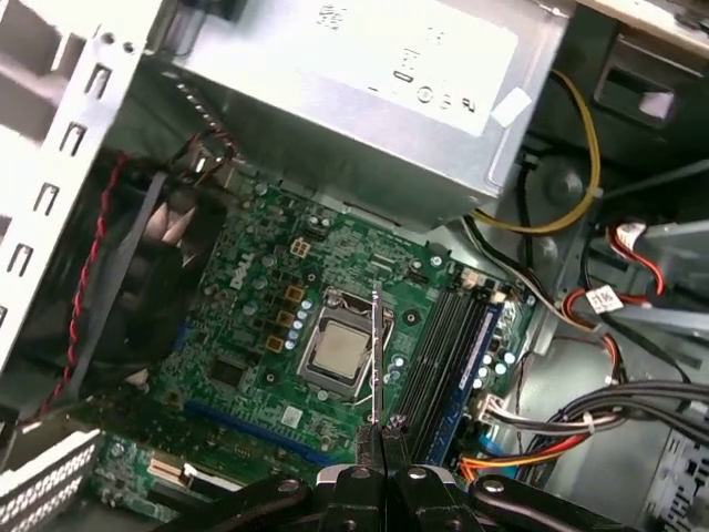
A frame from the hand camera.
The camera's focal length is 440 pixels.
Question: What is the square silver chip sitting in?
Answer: It is sitting in a metal-framed socket on the green board.

Question: I want to know how far point [144, 474] is from the CPU socket @ [336, 349]. Measure in cm. Answer in JSON.
Answer: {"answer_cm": 15.8}

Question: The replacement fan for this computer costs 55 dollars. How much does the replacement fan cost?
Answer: 55 dollars

Question: Depth check: which is nearer the camera, point [314, 39] or the CPU socket @ [336, 349]? Answer in JSON.
Answer: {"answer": "point [314, 39]"}

Question: Point [239, 200] and point [65, 63]: distance? Measure in cm. Answer in JSON.
Answer: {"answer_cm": 13.5}

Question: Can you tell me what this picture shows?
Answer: It shows the inside of an open desktop computer, with a green motherboard, a fan, a metal power supply and bundles of cables, and a black gripper reaching in from the bottom.

Question: Can you see whether point [144, 474] or point [194, 145] is farther from the camera? Answer in JSON.
Answer: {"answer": "point [144, 474]"}

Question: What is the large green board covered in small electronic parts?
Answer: It is a computer motherboard.

